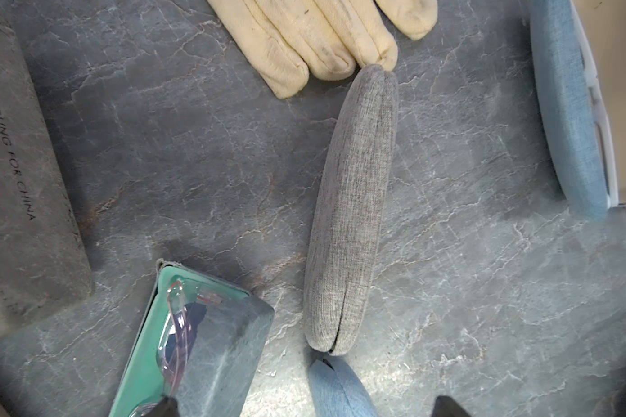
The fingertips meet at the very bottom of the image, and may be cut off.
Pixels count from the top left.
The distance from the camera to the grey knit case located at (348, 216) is 16.0 centimeters.
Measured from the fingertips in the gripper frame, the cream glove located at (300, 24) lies 0.1 centimeters right, 11.8 centimeters up and 17.6 centimeters forward.
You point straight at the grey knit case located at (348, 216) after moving 2.6 centimeters right and 2.8 centimeters up.
